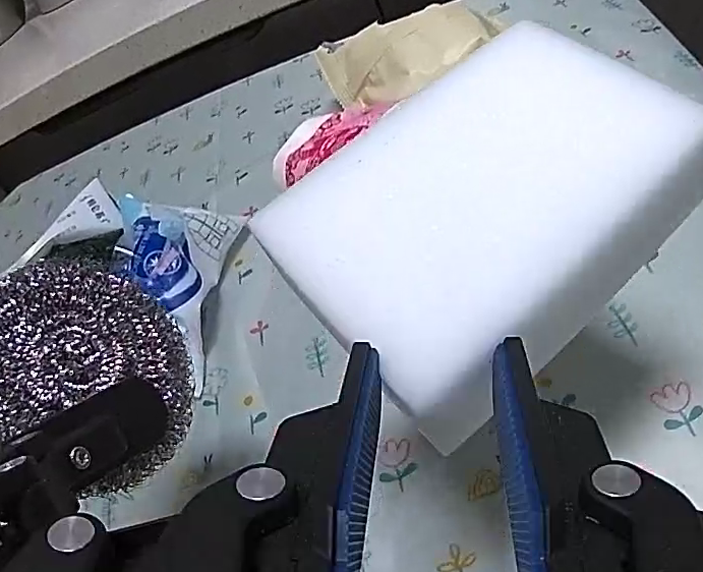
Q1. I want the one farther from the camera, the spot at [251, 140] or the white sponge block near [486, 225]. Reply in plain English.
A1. Of the spot at [251, 140] and the white sponge block near [486, 225], the camera is farther from the spot at [251, 140].

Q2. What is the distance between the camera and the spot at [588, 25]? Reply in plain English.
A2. The camera is separated from the spot at [588, 25] by 0.381 meters.

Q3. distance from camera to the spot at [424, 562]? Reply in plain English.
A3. From the viewpoint of this photo, the spot at [424, 562] is 0.212 meters away.

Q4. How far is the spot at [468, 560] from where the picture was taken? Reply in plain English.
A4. The depth at the spot at [468, 560] is 0.206 meters.

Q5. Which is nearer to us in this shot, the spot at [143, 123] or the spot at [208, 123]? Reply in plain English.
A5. Of the two, the spot at [143, 123] and the spot at [208, 123], the one nearest the camera is the spot at [208, 123].

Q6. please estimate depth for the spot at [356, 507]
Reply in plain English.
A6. The distance between the lens and the spot at [356, 507] is 0.086 meters.

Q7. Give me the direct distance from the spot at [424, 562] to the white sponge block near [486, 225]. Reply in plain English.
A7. The Euclidean distance from the spot at [424, 562] to the white sponge block near [486, 225] measures 0.139 meters.

